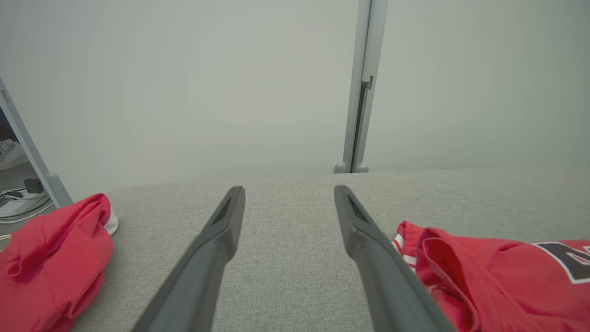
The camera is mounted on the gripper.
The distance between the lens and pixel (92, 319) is 19 cm.
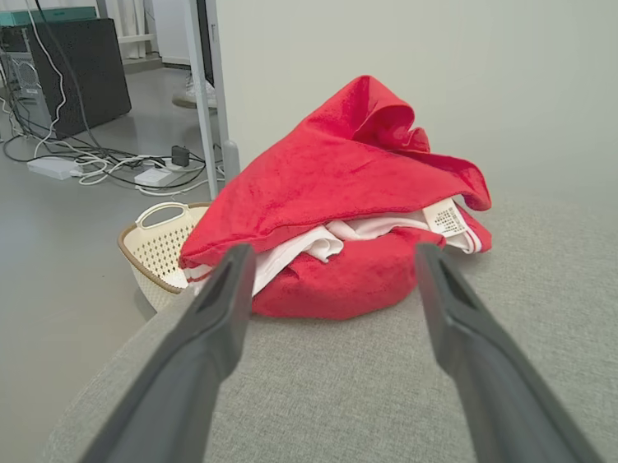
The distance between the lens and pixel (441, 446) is 20 cm.
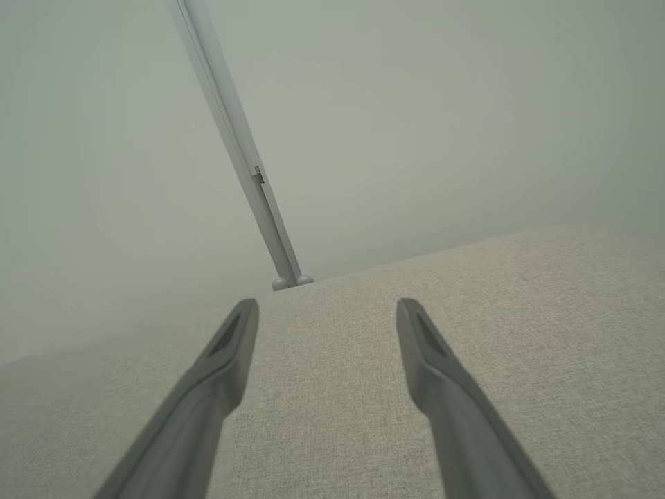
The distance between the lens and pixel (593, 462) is 19 cm.
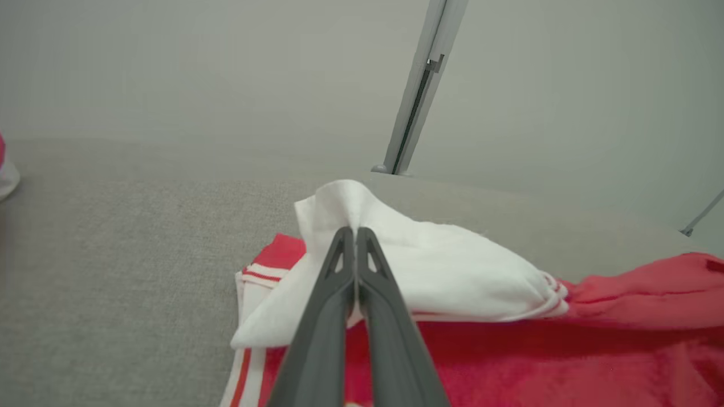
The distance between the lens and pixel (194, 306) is 15 cm.
